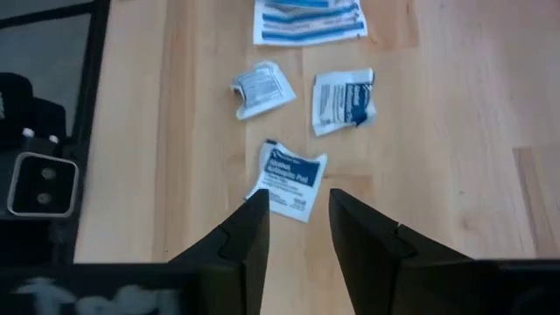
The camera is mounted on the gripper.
Question: whats the distance gripper tips -> the white-blue sachet at pixel (286, 178)
Report lengths in centimeters.
Answer: Approximately 9.4 cm

